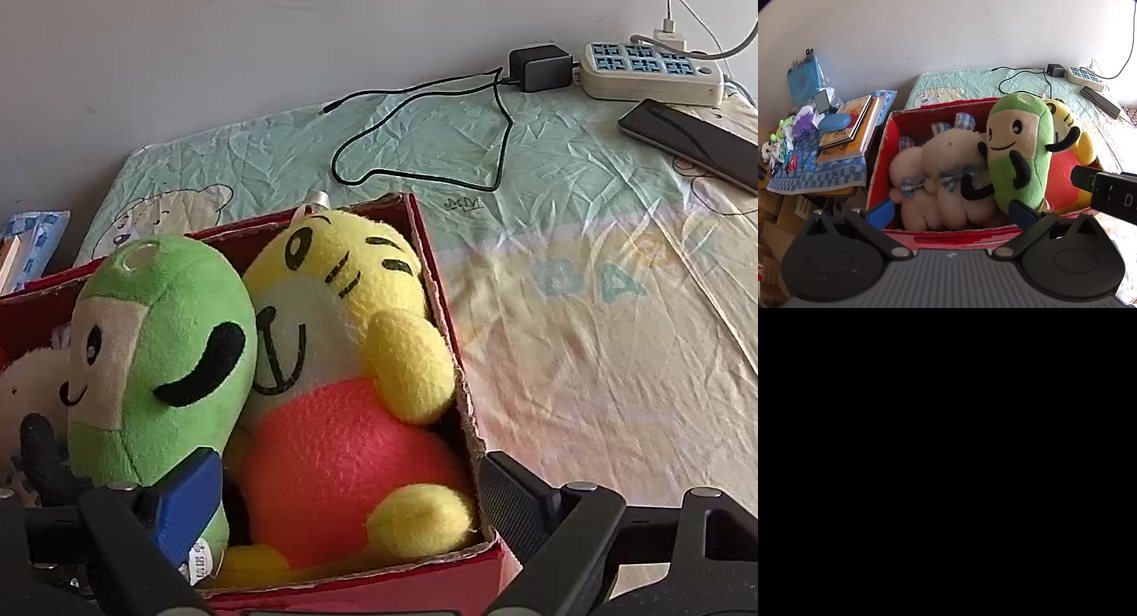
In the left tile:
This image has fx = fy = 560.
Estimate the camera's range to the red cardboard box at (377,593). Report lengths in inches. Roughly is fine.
7 inches
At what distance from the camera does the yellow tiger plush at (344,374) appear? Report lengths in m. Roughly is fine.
0.22 metres
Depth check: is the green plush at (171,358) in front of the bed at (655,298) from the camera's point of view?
Yes
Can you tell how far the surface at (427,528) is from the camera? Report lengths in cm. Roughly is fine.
16 centimetres
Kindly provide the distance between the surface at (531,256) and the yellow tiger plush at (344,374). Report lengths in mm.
252 millimetres
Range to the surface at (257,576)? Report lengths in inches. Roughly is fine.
8 inches
